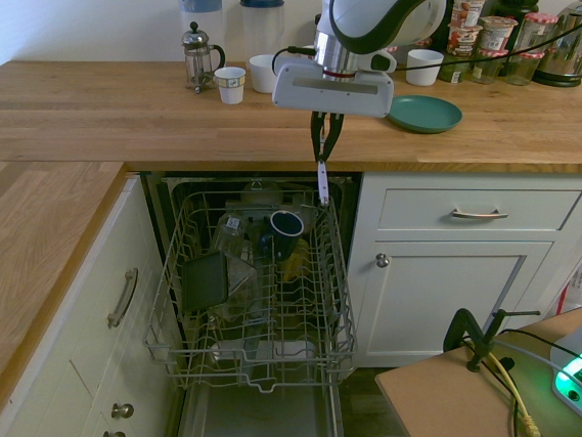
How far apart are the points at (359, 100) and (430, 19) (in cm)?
17.2
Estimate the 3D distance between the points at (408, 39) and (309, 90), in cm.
18.0
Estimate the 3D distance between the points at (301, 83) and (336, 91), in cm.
5.9
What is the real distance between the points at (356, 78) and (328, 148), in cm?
13.3
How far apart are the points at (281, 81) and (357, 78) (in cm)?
12.2
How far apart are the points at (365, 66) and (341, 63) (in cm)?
4.1
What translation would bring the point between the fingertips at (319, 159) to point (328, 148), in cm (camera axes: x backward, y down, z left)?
2.3, -1.6, -1.4
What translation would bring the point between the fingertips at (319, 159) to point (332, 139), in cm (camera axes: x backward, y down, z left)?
3.3, -3.1, -2.0
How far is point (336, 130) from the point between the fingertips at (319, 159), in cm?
6.7
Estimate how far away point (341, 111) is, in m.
0.687
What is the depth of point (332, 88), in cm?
66.7
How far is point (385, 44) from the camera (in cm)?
50.0
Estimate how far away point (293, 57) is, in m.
0.651
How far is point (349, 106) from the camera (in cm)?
68.2
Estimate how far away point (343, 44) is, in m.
0.516
